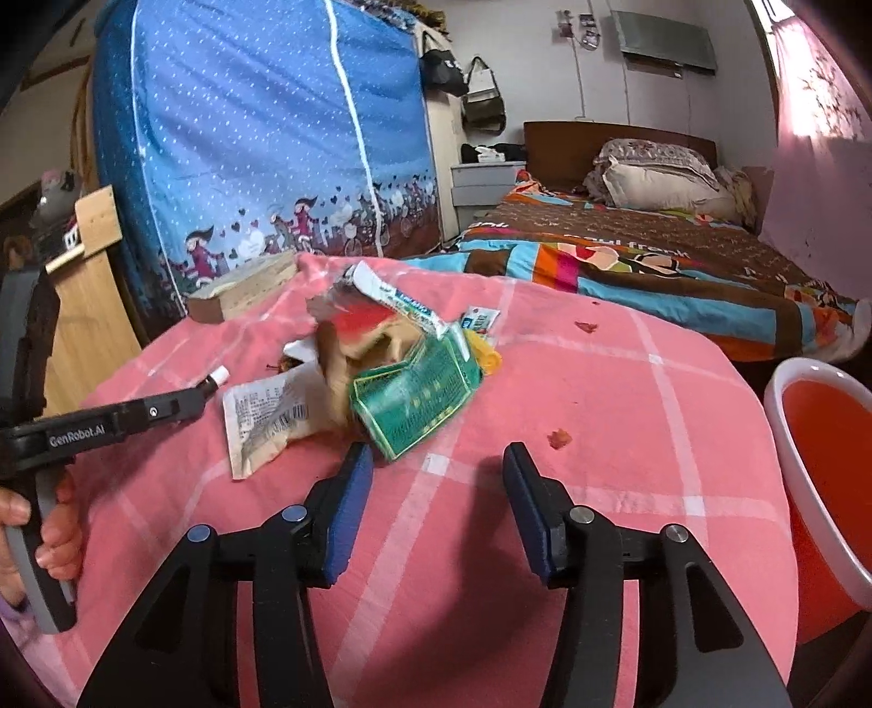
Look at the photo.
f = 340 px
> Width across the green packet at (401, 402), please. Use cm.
around 3.0 cm
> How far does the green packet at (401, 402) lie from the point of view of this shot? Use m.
around 0.129 m
